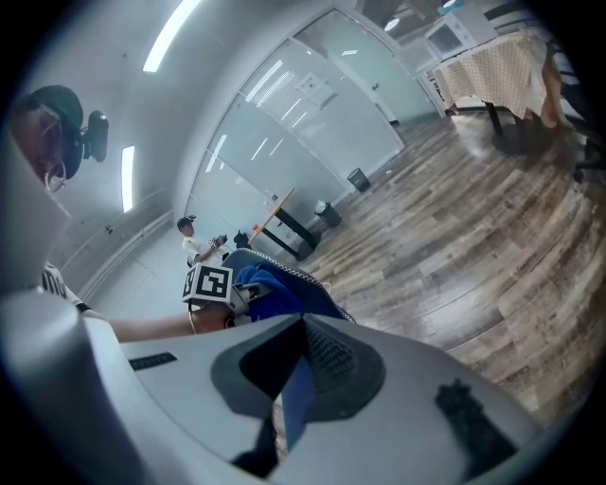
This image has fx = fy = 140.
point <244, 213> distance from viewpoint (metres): 2.66
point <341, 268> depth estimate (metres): 1.29
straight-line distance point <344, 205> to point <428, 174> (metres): 1.23
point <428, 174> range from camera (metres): 1.03
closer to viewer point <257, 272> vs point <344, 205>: point <257, 272>
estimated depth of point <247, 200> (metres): 2.49
